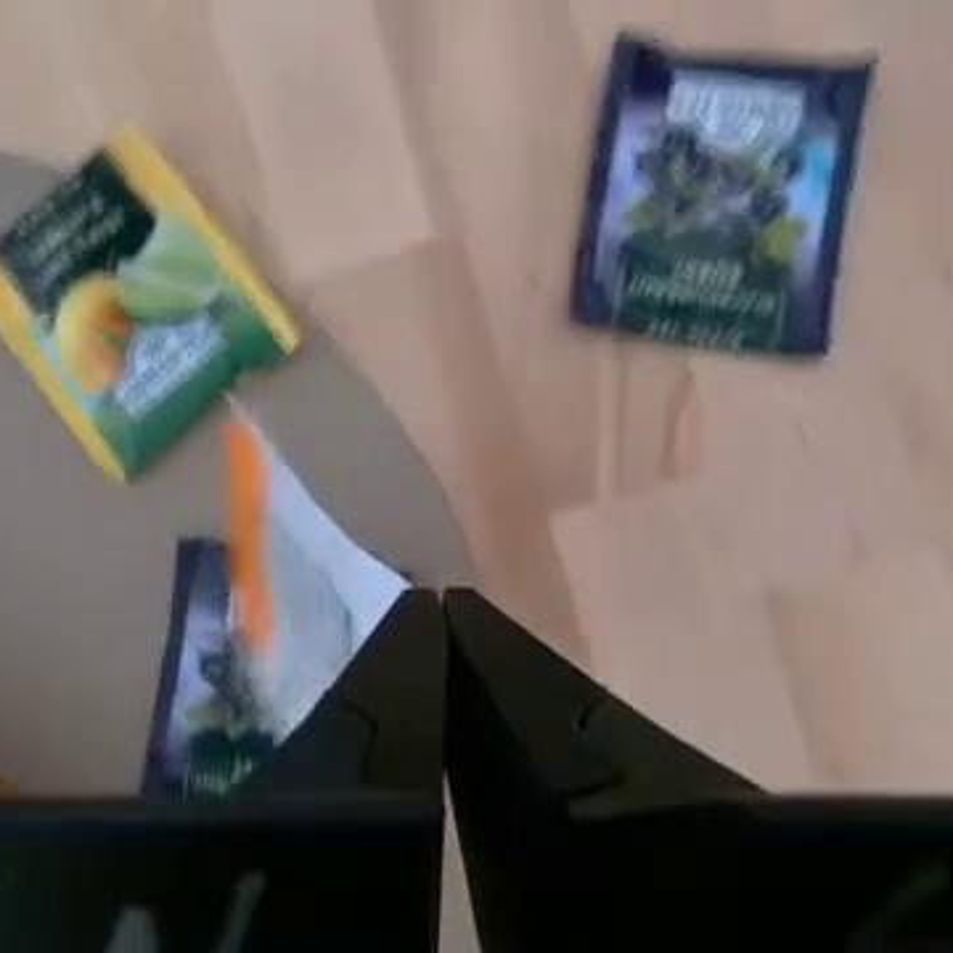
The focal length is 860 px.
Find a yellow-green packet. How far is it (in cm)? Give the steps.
Pixel: (125, 305)
Edges: (44, 199), (211, 407)
Apparent size = √((211 − 44)² + (407 − 199)²) = 267 px
True size ≈ 7.4 cm
Distance from the camera = focal length × true size / apparent size = 860 × 7.4 / 267 = 23.8 cm
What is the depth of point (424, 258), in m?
0.228
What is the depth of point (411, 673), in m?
0.080
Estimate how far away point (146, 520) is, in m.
0.233
